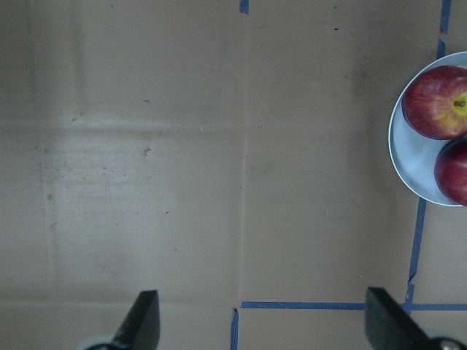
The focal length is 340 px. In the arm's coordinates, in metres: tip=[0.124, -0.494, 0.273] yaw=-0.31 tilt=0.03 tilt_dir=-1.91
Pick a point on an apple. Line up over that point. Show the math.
Apple: pixel (435, 98)
Going straight down, the gripper lands at: (245, 193)
Gap right in the image: about 0.193 m
Gap up in the image: about 0.110 m
Image right, in the arm's axes = (cos(yaw), sin(yaw)) = (cos(-0.31), sin(-0.31)) = (0.952, -0.305)
Image up, in the arm's axes = (-sin(yaw), cos(yaw)) = (0.305, 0.952)
Move = gap right * image right + gap up * image up = 0.193 * (0.952, -0.305) + 0.110 * (0.305, 0.952) = (0.217, 0.046) m
New position = tip + move = (0.124, -0.494) + (0.217, 0.046) = (0.341, -0.448) m
Length of the move = sqrt(0.217^2 + 0.046^2) = 0.222 m
Already lined up (within 0.02 m)? 0.222 >= 0.02, so no
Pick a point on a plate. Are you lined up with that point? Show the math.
Plate: pixel (414, 152)
Going straight down, the gripper lands at: (245, 193)
Gap right in the image: about 0.210 m
Gap up in the image: about 0.049 m
Image right, in the arm's axes = (cos(yaw), sin(yaw)) = (cos(-0.31), sin(-0.31)) = (0.952, -0.305)
Image up, in the arm's axes = (-sin(yaw), cos(yaw)) = (0.305, 0.952)
Move = gap right * image right + gap up * image up = 0.210 * (0.952, -0.305) + 0.049 * (0.305, 0.952) = (0.215, -0.017) m
New position = tip + move = (0.124, -0.494) + (0.215, -0.017) = (0.339, -0.511) m
Length of the move = sqrt(0.215^2 + (-0.017)^2) = 0.216 m
Lined up (within 0.02 m)? 0.216 >= 0.02, so no
